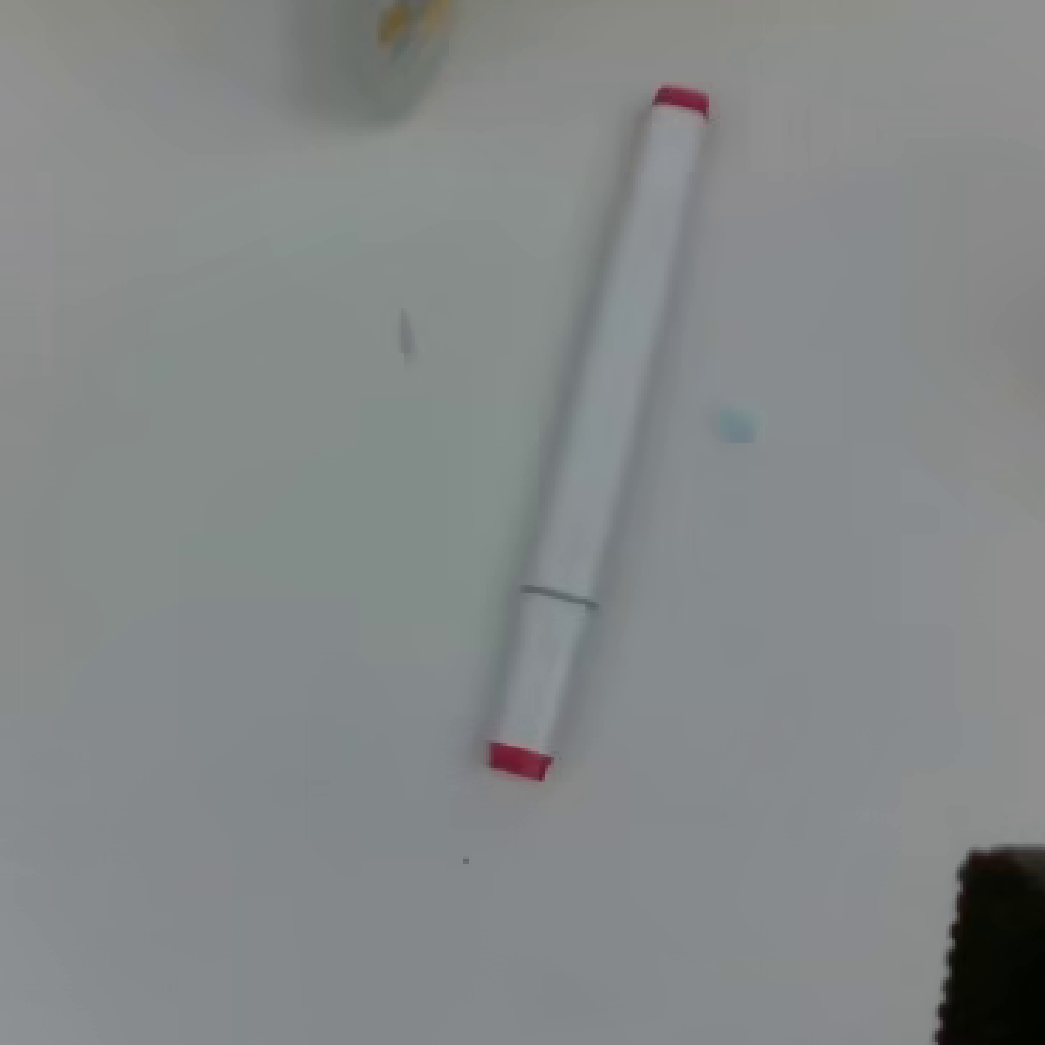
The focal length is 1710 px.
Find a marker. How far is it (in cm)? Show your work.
Location: (600, 433)
Endpoints: (514, 771), (688, 90)
Size in the image = √((688 - 514)² + (771 - 90)²) = 703 px
Real size ≈ 13.3 cm
Depth = focal length × real size / size in the image = 1710 × 13.3 / 703 = 32.4 cm
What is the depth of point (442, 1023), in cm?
28.8
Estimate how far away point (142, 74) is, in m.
0.329
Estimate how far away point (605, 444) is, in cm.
31.0
